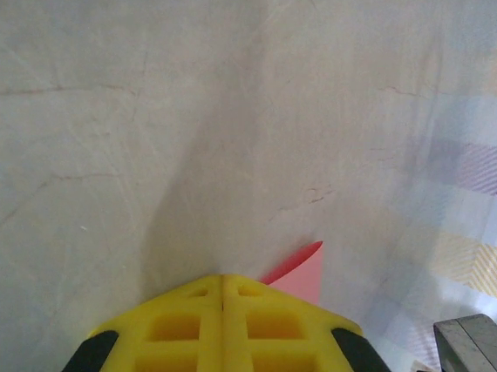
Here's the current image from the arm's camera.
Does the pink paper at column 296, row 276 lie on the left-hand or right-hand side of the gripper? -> right
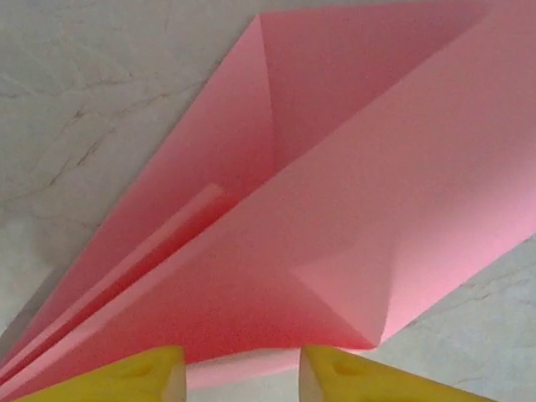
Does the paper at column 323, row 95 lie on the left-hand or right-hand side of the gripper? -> right
